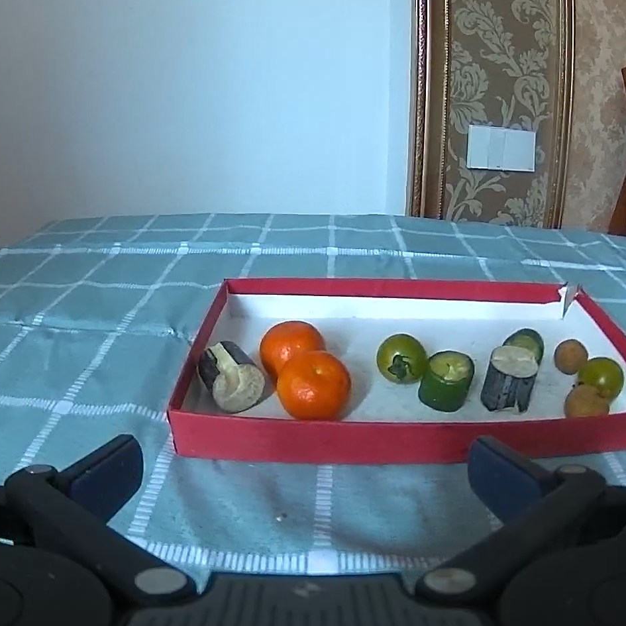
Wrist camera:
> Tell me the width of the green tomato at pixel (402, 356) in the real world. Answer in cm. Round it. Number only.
3
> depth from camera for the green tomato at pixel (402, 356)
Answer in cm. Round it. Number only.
32
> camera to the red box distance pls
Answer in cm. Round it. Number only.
25
